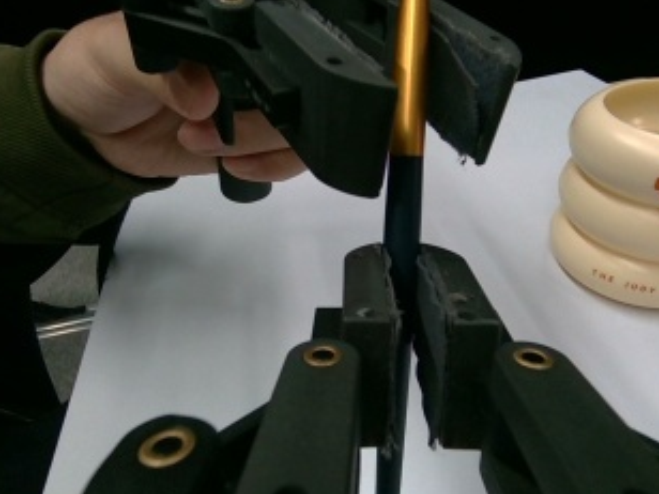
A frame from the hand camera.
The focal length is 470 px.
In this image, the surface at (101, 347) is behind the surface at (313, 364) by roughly 0.211 m.
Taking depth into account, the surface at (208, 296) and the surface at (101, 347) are 0.067 m apart.
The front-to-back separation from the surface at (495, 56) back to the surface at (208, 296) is 0.221 m.
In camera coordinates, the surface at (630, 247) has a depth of 0.227 m.
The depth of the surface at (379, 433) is 0.076 m.
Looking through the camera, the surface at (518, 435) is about 0.057 m away.
